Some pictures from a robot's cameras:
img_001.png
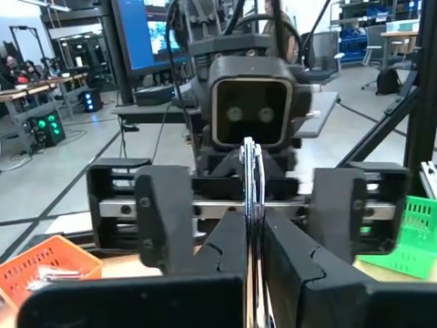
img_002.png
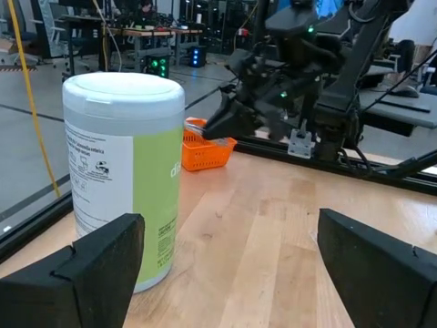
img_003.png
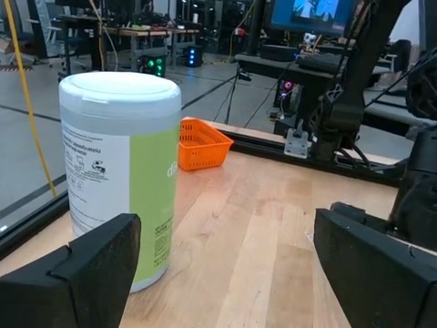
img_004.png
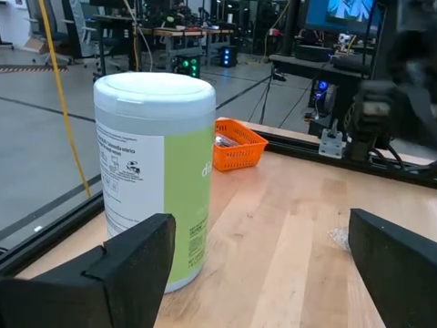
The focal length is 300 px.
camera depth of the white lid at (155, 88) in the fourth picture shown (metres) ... 0.25
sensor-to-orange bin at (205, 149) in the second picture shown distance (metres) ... 0.57
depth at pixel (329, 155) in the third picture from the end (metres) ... 0.65
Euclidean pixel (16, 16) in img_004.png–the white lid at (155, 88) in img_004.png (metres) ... 7.11
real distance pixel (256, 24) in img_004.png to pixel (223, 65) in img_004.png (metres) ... 0.95
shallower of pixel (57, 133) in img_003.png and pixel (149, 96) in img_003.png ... pixel (149, 96) in img_003.png
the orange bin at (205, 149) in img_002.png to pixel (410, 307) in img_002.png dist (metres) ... 0.51
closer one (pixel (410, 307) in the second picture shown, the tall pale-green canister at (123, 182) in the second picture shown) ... pixel (410, 307) in the second picture shown
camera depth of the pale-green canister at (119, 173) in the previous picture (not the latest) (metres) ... 0.24
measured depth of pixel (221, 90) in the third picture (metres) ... 4.53
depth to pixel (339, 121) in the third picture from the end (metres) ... 0.61
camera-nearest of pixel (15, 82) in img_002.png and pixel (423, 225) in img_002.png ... pixel (423, 225) in img_002.png
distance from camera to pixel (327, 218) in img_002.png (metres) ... 0.10
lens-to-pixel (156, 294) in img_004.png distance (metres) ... 0.09
